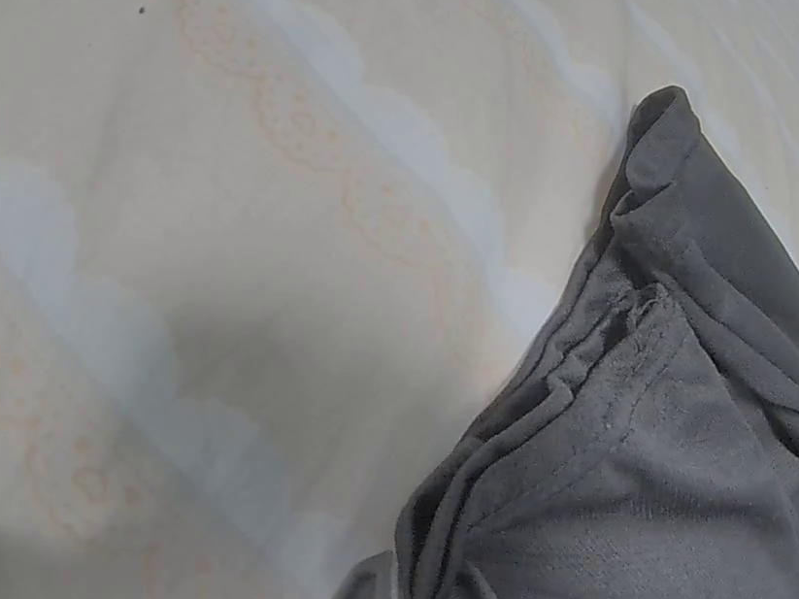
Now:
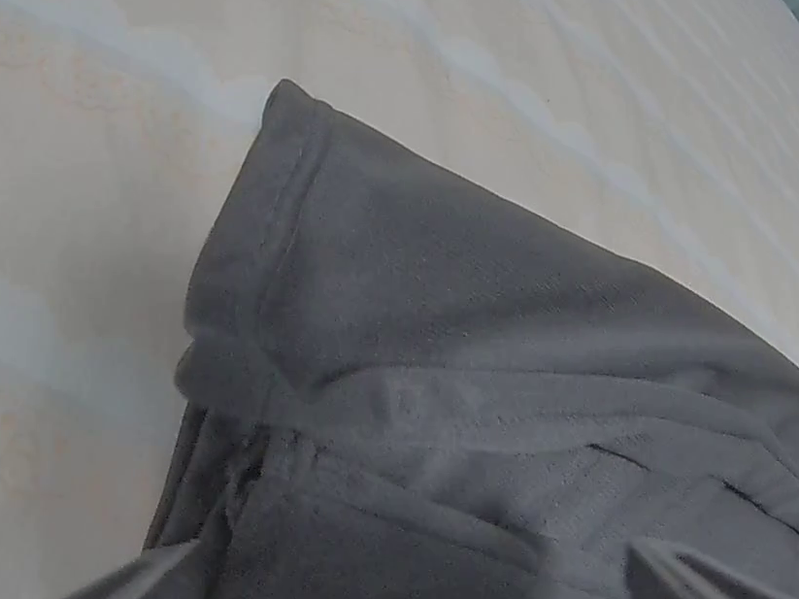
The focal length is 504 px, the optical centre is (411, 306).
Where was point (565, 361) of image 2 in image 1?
[756, 376]
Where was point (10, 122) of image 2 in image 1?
[431, 4]
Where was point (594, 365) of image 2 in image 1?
[772, 393]
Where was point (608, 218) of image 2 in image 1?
hidden
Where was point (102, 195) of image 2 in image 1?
[488, 86]
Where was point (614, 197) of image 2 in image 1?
hidden
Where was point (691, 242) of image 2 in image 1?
out of view
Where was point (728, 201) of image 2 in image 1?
out of view
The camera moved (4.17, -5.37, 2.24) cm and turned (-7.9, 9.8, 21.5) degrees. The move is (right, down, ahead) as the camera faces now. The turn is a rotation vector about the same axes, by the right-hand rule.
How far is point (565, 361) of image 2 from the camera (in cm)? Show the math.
In image 1: (756, 376)
Lens distortion: too large to triangulate
Depth by eye ≈ 14.5 cm
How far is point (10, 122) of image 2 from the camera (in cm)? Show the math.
In image 1: (431, 4)
Lens distortion: too large to triangulate
Depth by eye ≈ 9.3 cm
